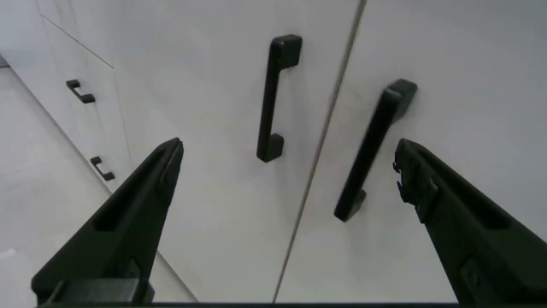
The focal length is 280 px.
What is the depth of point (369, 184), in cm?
19.1
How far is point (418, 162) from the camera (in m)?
0.10
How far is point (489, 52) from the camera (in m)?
0.12
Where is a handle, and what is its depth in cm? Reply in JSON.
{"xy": [397, 94], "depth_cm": 13.7}
